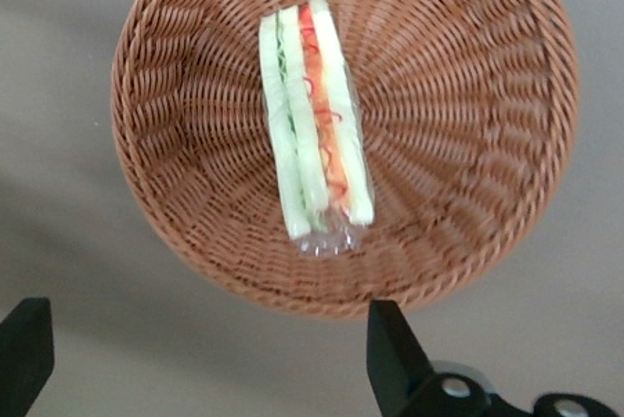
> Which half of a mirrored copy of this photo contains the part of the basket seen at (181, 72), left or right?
right
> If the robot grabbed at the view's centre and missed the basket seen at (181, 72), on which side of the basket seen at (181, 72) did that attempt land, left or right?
right
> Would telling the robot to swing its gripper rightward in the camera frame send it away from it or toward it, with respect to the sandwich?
toward it
